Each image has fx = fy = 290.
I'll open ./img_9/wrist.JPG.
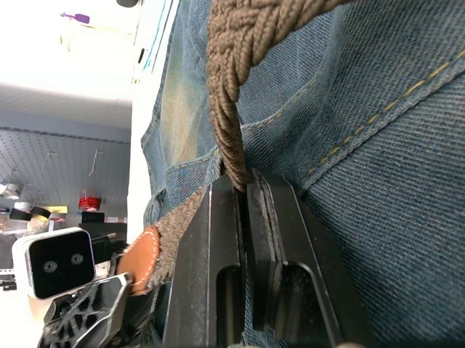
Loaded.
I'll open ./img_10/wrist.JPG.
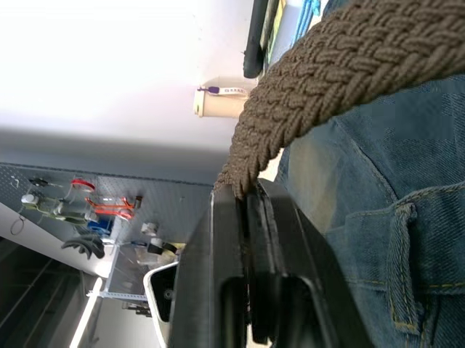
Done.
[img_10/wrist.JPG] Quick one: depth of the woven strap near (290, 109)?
74 millimetres

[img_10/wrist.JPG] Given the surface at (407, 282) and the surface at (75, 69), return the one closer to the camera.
the surface at (407, 282)

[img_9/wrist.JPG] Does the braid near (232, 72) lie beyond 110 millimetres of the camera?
no

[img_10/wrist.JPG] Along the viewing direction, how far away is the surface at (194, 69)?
811 millimetres

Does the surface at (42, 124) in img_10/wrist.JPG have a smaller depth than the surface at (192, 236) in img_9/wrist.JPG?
no

